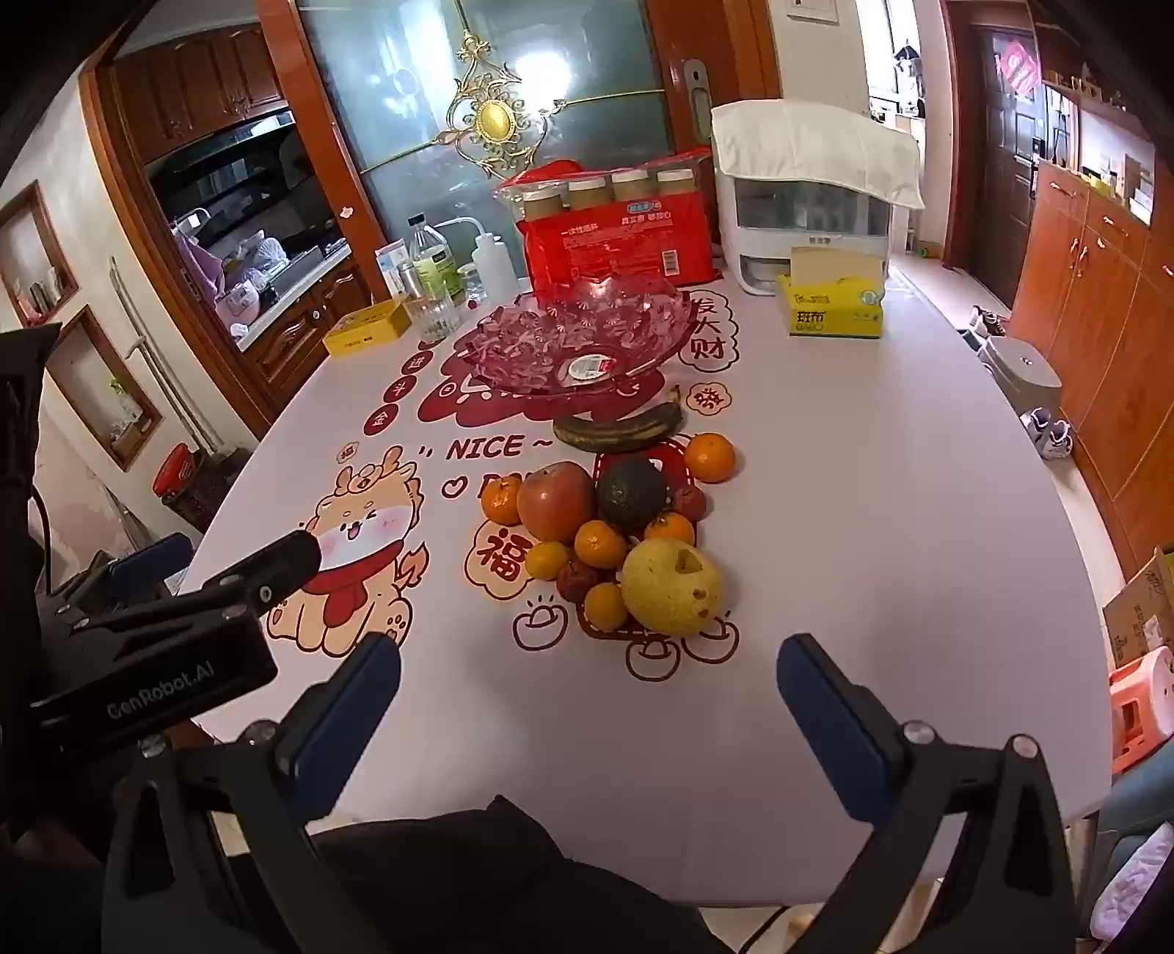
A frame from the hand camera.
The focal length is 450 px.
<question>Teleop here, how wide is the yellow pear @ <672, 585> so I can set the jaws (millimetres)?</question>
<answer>Approx. 69 mm</answer>
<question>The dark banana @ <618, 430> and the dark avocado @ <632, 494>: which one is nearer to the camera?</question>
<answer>The dark avocado</answer>
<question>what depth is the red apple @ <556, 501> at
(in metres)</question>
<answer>Approx. 0.353 m</answer>
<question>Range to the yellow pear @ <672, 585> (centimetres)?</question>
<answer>Approx. 27.7 cm</answer>
